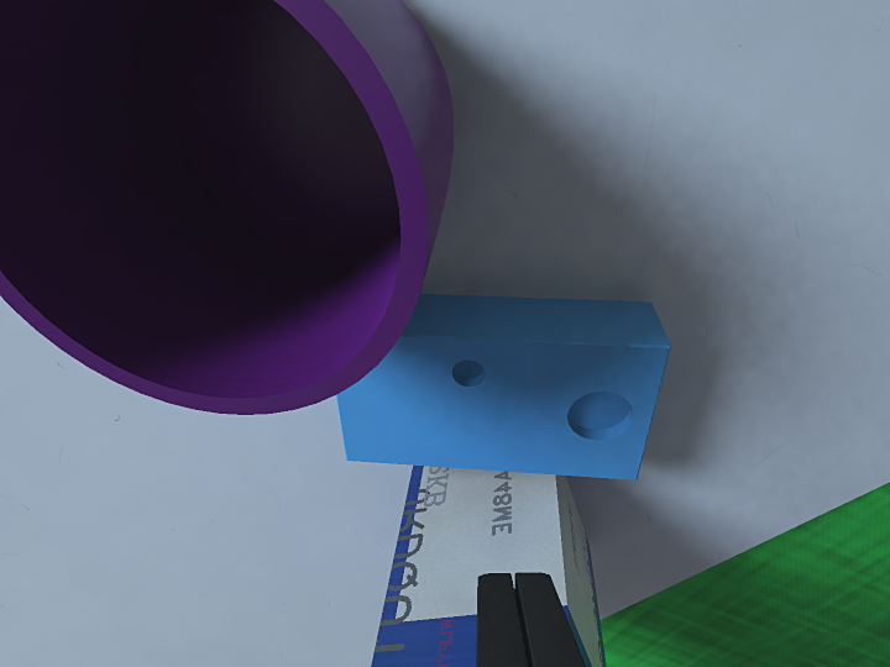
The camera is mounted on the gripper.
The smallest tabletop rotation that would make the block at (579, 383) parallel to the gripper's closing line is 0°.
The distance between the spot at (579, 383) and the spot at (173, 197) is 4.2 inches.
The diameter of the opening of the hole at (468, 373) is 0.3 inches.
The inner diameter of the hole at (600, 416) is 0.7 inches.
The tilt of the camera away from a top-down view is 33°.
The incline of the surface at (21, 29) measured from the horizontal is 90°.
